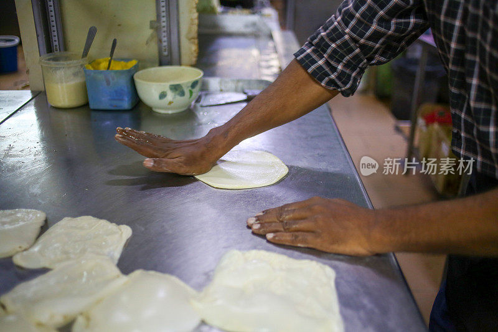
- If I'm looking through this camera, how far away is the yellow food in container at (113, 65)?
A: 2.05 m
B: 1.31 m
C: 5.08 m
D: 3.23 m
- B
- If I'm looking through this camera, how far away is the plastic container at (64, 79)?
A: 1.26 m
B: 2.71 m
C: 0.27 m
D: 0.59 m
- A
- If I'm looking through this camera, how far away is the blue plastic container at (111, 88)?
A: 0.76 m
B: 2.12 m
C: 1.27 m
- C
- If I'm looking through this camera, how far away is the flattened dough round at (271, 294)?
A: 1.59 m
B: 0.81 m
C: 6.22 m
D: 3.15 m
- B
